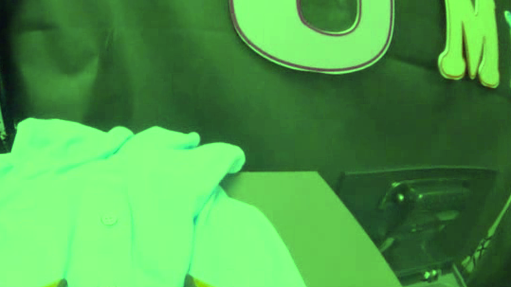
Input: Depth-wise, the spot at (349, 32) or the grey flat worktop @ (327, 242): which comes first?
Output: the grey flat worktop @ (327, 242)
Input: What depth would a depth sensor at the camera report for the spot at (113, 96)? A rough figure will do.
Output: 457 millimeters
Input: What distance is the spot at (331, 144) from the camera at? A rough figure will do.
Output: 577 millimeters
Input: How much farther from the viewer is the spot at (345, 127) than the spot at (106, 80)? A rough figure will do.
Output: 127 millimeters
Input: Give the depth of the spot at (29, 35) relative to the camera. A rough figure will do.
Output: 354 millimeters
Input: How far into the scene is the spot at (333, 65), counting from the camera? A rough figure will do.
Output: 503 millimeters
